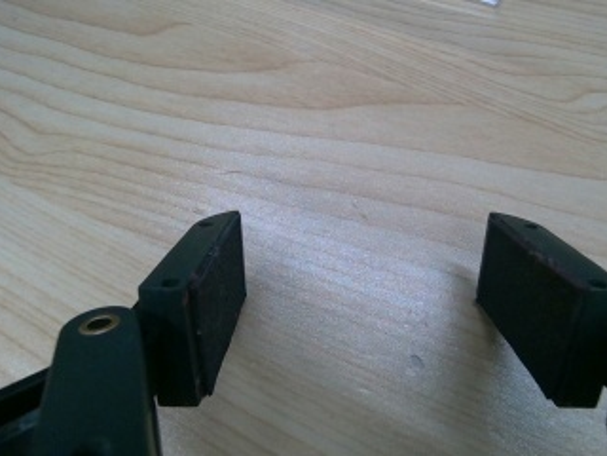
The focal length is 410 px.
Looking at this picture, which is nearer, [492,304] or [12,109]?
[492,304]

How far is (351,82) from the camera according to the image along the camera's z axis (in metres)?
0.143

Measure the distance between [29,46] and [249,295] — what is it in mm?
134

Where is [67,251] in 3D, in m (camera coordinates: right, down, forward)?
(-0.064, 0.006, 0.117)

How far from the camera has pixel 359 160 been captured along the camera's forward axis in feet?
0.415

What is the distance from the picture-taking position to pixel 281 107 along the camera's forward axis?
0.455 feet

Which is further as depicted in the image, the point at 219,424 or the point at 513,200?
the point at 513,200

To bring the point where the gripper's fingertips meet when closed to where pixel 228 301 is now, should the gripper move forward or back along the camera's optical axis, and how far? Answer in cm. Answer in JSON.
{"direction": "back", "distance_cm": 2.8}

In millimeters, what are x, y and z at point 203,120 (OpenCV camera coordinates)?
(-32, -35, 138)

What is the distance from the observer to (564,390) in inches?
2.42

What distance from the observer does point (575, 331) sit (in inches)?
2.42

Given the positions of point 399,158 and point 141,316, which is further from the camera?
point 399,158

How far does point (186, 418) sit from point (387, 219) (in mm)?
71

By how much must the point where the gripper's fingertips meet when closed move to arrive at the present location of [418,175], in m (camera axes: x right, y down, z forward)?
(0.019, -0.022, 0.011)

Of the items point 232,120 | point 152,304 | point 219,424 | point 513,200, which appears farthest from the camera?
point 232,120

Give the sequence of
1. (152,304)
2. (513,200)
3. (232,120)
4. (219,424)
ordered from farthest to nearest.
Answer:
(232,120) > (513,200) > (219,424) > (152,304)

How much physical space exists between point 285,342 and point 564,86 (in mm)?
129

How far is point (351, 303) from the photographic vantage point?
0.105 m

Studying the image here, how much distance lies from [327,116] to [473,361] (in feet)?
0.281

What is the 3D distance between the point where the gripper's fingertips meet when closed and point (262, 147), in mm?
47

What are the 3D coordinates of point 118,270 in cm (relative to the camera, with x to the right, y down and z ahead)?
(-4.9, 1.1, 11.3)

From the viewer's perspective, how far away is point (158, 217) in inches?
4.73

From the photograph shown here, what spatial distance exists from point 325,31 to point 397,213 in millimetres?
84

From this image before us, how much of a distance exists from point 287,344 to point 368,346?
0.065 ft

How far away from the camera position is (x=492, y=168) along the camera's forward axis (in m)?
0.123

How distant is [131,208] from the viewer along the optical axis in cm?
12.2

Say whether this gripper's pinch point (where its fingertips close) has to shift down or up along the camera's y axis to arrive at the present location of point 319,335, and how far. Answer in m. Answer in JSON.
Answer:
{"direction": "down", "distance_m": 0.020}
